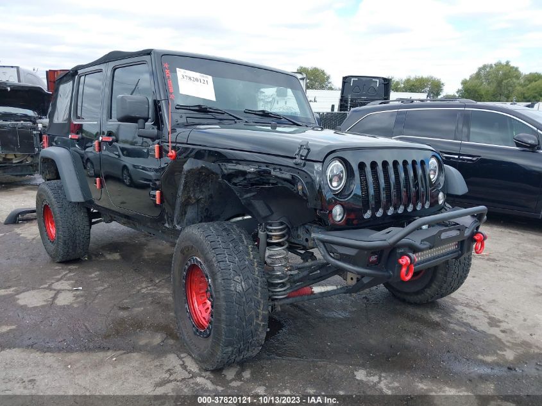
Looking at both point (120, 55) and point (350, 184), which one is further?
point (120, 55)

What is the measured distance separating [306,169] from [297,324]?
5.14 feet

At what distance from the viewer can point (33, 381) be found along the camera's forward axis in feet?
8.51

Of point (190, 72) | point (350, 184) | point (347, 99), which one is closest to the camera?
point (350, 184)

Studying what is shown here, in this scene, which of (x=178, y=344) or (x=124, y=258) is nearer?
(x=178, y=344)

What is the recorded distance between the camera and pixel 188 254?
280cm

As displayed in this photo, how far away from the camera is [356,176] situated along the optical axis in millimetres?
2367

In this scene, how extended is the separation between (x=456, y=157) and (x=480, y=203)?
759 millimetres

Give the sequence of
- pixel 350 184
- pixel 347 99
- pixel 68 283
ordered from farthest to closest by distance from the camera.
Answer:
1. pixel 347 99
2. pixel 68 283
3. pixel 350 184

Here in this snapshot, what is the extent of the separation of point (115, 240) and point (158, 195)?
8.67 feet

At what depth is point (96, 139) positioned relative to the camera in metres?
3.90

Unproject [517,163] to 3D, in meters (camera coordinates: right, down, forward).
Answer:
(3.41, -0.55, 5.99)

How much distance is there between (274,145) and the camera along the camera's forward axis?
2.48 m

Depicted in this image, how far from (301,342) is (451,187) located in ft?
5.09

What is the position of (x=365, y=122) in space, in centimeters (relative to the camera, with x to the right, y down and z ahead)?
(166, -141, 754)

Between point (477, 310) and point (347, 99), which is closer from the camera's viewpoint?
point (477, 310)

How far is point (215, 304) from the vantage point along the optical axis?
2.48 metres

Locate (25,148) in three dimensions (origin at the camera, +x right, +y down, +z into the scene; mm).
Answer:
(-5132, -1139, 9023)

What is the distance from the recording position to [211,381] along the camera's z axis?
2598 millimetres

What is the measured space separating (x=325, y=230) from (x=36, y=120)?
9170mm

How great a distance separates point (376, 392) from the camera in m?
2.54

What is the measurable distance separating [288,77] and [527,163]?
154 inches

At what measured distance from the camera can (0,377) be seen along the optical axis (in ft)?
8.62
